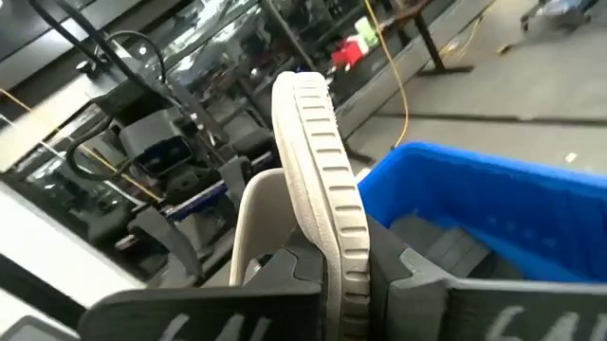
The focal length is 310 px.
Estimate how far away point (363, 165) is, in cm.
296.9
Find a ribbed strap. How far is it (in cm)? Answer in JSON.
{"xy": [326, 189], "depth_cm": 8.3}
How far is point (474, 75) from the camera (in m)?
3.047
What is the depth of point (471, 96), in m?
2.774
